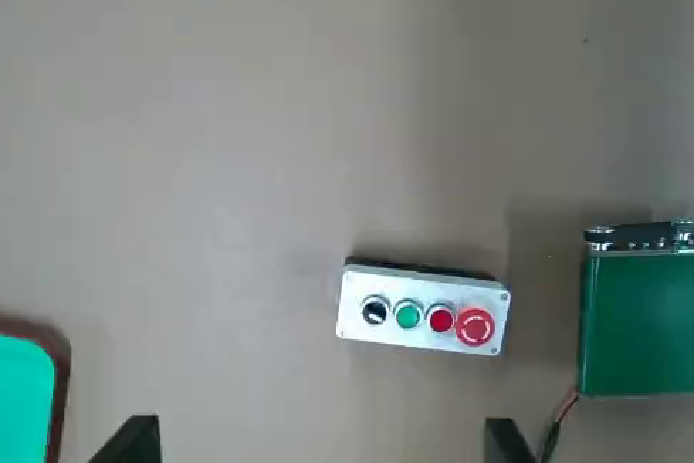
**Question:** so is the control box at (420, 307) left of the tool tip or what
**Answer:** No.

**Question:** what's the forward distance to the control box at (420, 307) from the fingertips along the approach axis
[centimetres]
**Answer:** Approx. 39.4 cm.

